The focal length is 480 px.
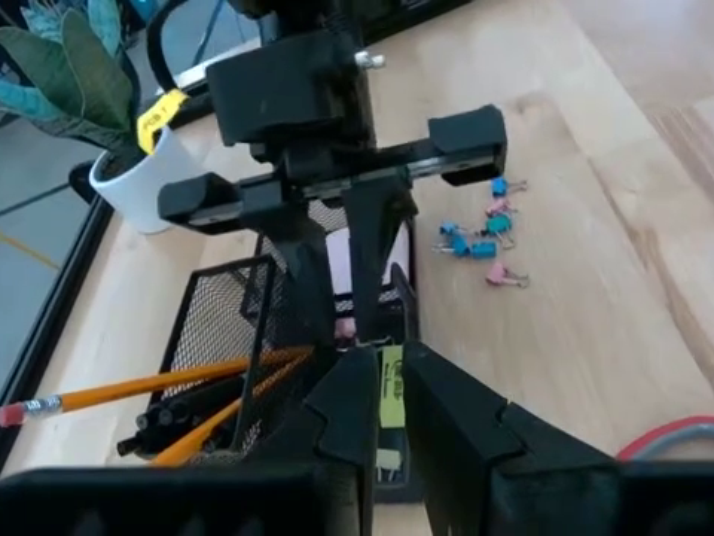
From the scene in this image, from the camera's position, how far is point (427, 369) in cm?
9.0

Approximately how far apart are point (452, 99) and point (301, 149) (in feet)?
0.851

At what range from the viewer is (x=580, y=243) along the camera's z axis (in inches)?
11.94

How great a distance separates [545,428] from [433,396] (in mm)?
19

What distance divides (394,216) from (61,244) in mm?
2780

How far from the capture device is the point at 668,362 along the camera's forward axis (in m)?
0.242

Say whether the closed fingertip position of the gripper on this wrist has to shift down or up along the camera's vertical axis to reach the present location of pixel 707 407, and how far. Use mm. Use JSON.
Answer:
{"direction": "down", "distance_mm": 44}

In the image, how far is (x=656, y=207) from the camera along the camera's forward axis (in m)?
0.298

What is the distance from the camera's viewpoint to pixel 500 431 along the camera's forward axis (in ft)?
0.217

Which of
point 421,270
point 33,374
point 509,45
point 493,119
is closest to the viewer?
point 493,119

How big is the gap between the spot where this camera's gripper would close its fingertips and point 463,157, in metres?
0.143

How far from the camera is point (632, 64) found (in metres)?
0.382

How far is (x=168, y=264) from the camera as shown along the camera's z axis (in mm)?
466

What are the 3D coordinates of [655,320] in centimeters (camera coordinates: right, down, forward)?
(15.7, 2.8, 25.7)

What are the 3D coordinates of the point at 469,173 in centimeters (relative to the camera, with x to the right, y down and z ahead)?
(6.0, -5.1, 26.1)

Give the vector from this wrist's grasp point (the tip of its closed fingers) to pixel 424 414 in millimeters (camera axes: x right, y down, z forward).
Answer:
(6, 6, -22)

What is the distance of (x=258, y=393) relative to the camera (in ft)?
0.670

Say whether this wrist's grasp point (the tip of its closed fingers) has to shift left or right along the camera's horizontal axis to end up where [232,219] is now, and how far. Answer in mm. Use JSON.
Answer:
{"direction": "left", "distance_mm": 81}

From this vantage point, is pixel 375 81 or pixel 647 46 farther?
pixel 375 81

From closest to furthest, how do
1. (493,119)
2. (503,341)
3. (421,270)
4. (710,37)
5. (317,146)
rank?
(493,119) < (317,146) < (503,341) < (421,270) < (710,37)

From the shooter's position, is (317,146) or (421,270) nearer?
(317,146)

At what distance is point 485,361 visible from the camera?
0.280 m

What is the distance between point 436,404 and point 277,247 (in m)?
0.182

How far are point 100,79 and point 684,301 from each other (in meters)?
0.450

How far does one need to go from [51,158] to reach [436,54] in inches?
145.72

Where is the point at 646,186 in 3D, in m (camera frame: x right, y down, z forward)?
(0.183, -0.051, 0.310)
